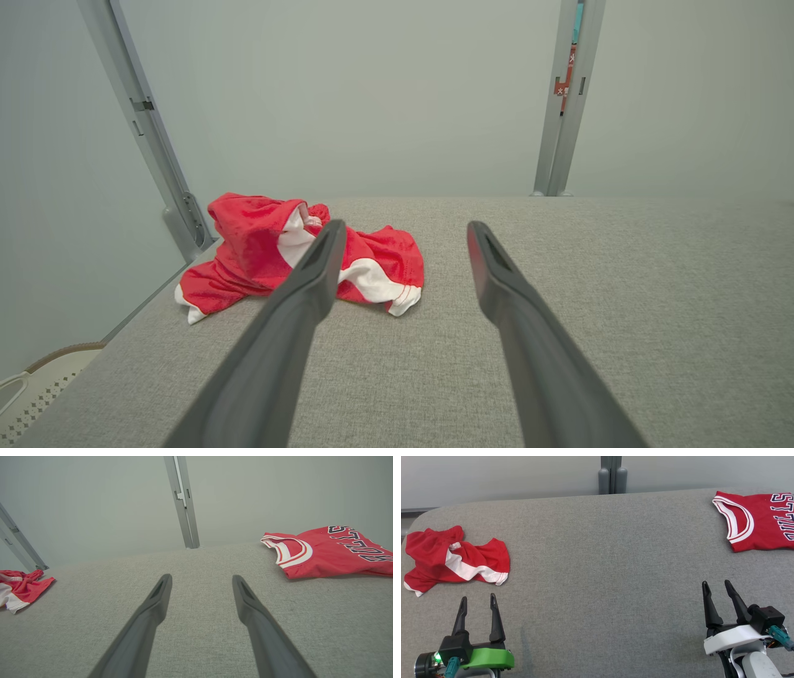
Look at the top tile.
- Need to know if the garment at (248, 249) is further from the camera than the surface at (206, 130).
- no
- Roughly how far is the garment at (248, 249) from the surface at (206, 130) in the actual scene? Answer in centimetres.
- 68.2 centimetres
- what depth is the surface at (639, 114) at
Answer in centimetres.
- 63.9 centimetres
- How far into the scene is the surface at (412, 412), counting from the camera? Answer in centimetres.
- 19.4 centimetres
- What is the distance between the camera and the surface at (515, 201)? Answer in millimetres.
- 436 millimetres
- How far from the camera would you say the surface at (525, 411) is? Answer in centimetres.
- 6.6 centimetres
